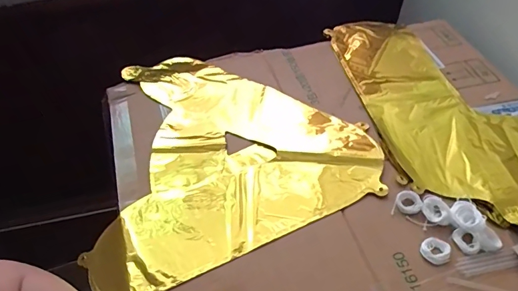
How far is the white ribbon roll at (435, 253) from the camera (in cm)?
42.3
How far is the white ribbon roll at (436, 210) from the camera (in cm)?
44.8
